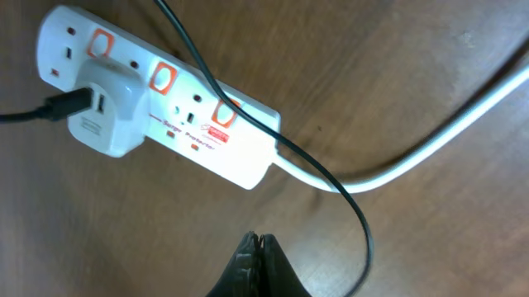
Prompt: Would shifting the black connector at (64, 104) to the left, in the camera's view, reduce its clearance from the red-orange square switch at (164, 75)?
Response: No

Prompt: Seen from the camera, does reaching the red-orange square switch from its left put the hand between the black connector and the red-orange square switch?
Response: Yes

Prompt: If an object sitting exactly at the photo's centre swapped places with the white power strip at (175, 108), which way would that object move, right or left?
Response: Left

